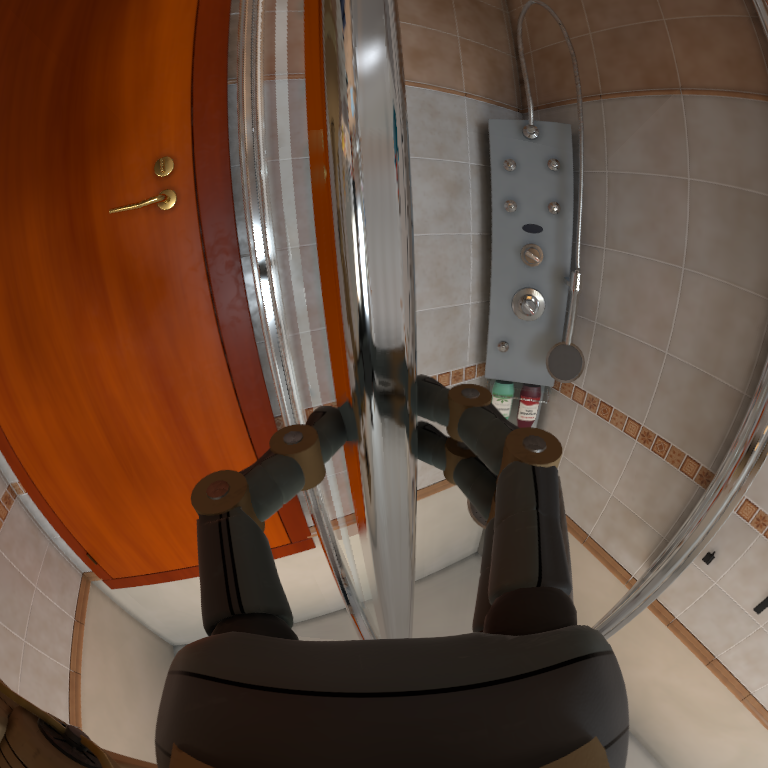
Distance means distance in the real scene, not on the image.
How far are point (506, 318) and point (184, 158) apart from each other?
876 mm

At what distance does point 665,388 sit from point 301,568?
133.3 cm

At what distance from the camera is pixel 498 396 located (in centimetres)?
93.0

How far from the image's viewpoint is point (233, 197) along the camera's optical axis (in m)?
0.545

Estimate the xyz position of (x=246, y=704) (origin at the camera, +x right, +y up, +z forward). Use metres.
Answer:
(-0.016, -0.037, 0.022)

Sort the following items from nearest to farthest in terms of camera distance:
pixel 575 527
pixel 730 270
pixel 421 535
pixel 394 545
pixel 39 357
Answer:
pixel 394 545, pixel 730 270, pixel 39 357, pixel 575 527, pixel 421 535

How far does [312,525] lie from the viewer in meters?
1.029

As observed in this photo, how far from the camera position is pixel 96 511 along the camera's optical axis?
660mm

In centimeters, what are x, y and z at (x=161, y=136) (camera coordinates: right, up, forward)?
(-44.6, 49.6, 41.4)

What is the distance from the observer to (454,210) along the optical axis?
0.759 meters

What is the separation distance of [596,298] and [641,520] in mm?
637

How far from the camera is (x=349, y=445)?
11.1 cm

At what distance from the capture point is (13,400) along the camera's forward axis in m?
0.445

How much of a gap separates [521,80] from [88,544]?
2016 millimetres

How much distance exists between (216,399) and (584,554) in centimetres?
125.7

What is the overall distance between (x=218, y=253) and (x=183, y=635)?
170.2 cm

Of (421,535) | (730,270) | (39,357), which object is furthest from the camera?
(421,535)

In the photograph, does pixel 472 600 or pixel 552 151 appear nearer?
pixel 552 151

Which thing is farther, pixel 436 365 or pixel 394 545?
pixel 436 365

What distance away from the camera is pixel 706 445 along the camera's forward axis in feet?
1.571

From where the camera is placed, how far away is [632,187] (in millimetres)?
506

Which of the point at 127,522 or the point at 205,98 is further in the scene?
the point at 127,522

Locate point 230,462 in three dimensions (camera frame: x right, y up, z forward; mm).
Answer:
(-409, -209, 791)
